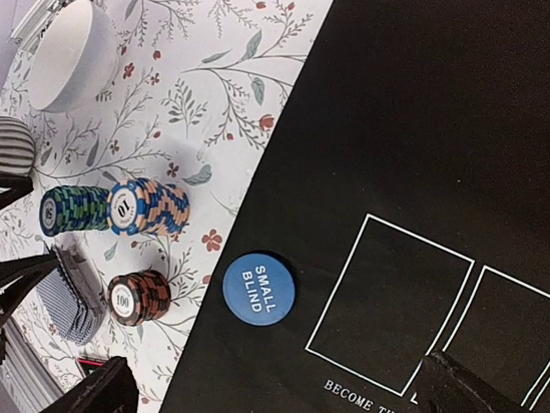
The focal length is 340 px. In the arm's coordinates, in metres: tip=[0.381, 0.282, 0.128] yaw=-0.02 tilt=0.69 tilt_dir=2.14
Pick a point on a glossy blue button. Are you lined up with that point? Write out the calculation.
Glossy blue button: at (257, 284)
Where the gripper would land if lowered straight down: (354, 307)
Gap right in the image ≈ -0.060 m
Gap up in the image ≈ 0.015 m
Image right, in the arm's axes = (cos(yaw), sin(yaw)) = (cos(-0.02), sin(-0.02)) = (1.000, -0.020)
Image up, in the arm's axes = (-sin(yaw), cos(yaw)) = (0.020, 1.000)
Move = gap right × image right + gap up × image up = -0.060 × (1.000, -0.020) + 0.015 × (0.020, 1.000) = (-0.060, 0.016) m
New position = tip + move = (0.381, 0.282) + (-0.060, 0.016) = (0.321, 0.298) m
Length of the move = √((-0.060)² + 0.016²) = 0.062 m
Lined up (within 0.02 m)? 0.062 ≥ 0.02, so no
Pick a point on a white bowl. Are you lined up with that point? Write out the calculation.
White bowl: at (75, 63)
Where the gripper would land if lowered straight down: (354, 307)
Gap right in the image ≈ -0.206 m
Gap up in the image ≈ 0.192 m
Image right, in the arm's axes = (cos(yaw), sin(yaw)) = (cos(-0.02), sin(-0.02)) = (1.000, -0.020)
Image up, in the arm's axes = (-sin(yaw), cos(yaw)) = (0.020, 1.000)
Move = gap right × image right + gap up × image up = -0.206 × (1.000, -0.020) + 0.192 × (0.020, 1.000) = (-0.202, 0.196) m
New position = tip + move = (0.381, 0.282) + (-0.202, 0.196) = (0.179, 0.478) m
Length of the move = √((-0.202)² + 0.196²) = 0.281 m
Lined up (within 0.02 m)? 0.281 ≥ 0.02, so no
